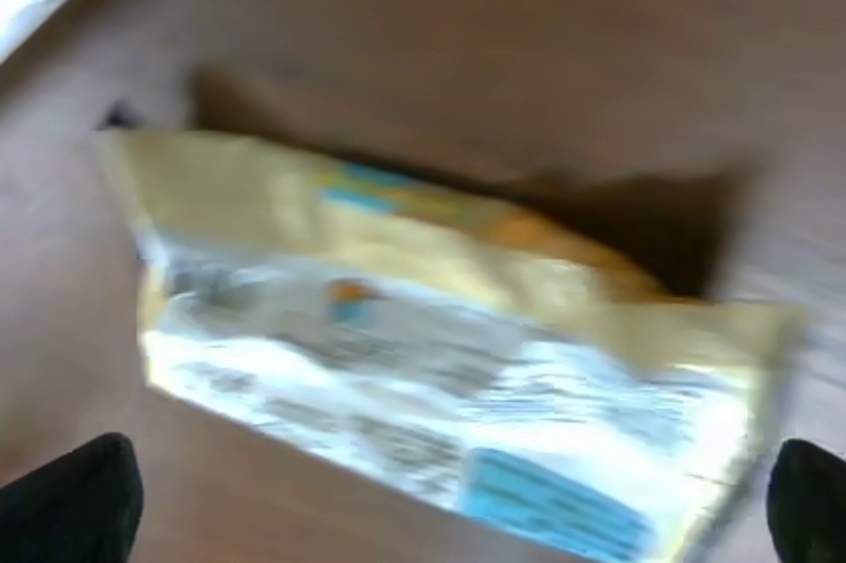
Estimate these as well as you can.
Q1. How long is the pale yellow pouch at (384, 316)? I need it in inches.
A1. 7.4 in.

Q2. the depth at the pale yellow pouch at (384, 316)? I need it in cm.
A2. Maybe 19.1 cm.

